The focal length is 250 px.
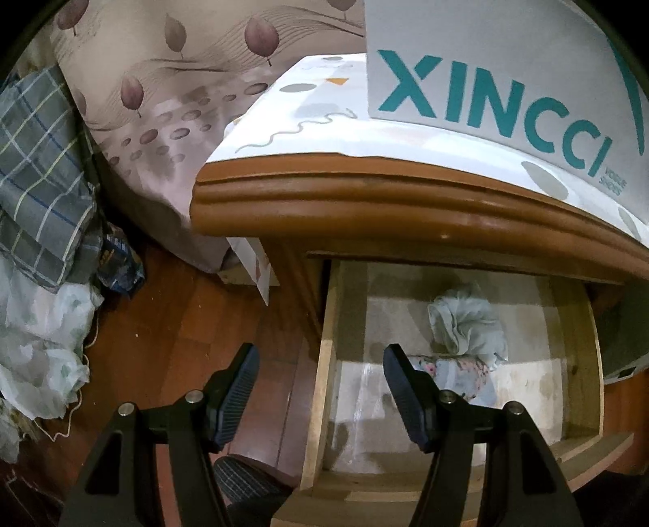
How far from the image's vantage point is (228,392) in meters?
0.08

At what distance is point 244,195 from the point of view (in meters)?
0.10

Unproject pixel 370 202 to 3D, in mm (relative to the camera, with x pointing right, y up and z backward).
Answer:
(20, 30, -94)

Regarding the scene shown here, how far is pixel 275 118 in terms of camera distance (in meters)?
0.13

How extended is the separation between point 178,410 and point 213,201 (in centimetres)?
9.0

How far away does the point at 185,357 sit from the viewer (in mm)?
555

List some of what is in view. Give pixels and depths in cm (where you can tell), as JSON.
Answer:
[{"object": "wooden floor", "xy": [170, 324], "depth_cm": 60.9}, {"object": "wooden drawer", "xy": [325, 365], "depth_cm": 20.3}, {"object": "white XINCCI shoe box", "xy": [487, 89]}, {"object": "pale grey-green bunched garment", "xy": [467, 324], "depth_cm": 23.7}, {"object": "light floral garment", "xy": [463, 373], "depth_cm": 21.9}, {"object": "plaid cloth", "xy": [37, 162]}]

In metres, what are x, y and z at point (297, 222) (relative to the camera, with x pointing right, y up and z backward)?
(-0.010, 0.023, -0.102)

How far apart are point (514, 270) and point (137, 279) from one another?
3.053 feet

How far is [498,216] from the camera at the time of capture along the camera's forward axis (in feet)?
0.27

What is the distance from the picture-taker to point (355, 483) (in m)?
0.17

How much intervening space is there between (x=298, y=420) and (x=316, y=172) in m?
0.50

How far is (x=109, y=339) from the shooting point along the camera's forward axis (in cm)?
59.8

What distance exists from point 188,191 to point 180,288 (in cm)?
34.8

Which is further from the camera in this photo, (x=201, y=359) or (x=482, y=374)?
(x=201, y=359)

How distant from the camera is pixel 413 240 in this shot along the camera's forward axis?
0.10 meters

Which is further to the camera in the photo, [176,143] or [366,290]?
[176,143]

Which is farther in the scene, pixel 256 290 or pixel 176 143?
pixel 256 290
